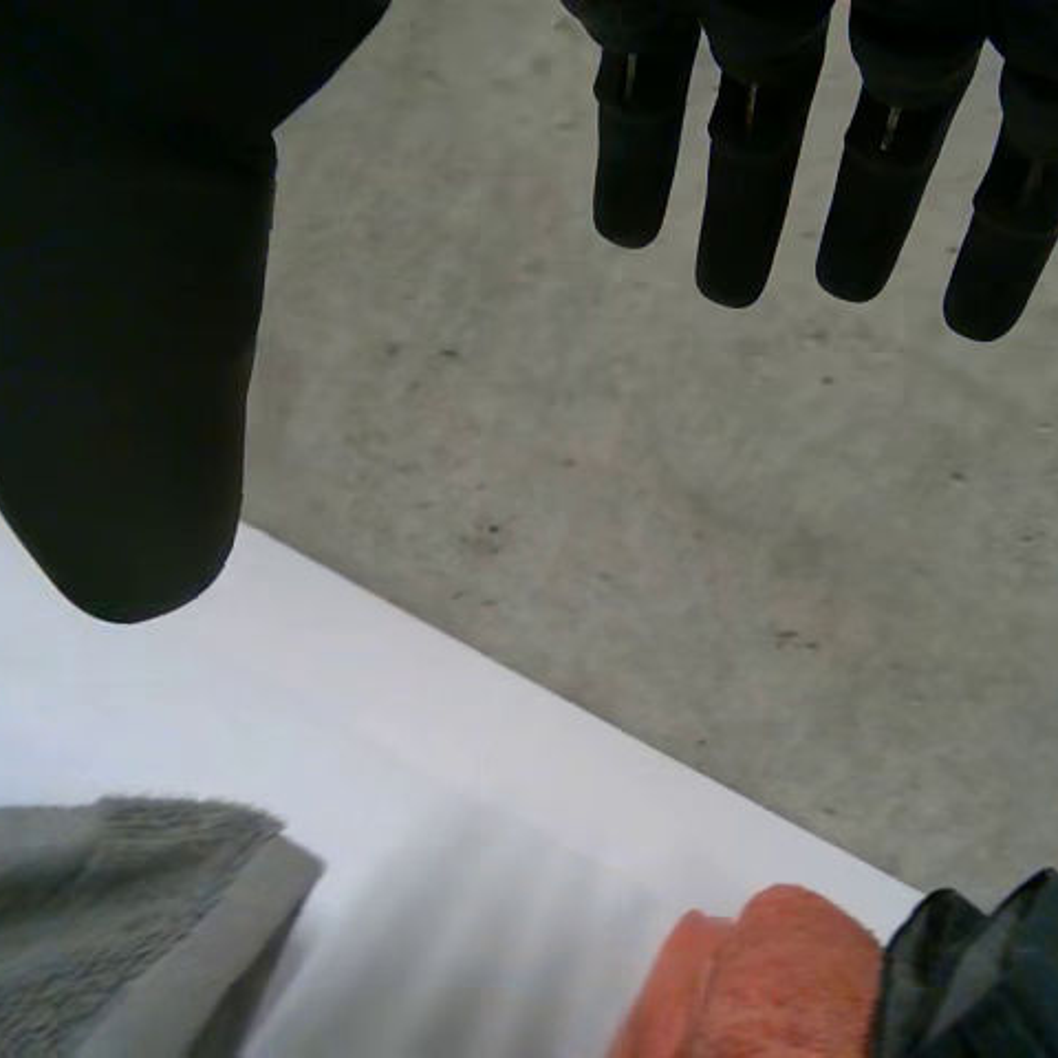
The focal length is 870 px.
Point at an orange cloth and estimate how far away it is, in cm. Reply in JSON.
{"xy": [781, 981], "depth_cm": 27.2}
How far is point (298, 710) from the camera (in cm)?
40.5
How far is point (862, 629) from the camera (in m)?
0.552
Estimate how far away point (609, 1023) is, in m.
0.302
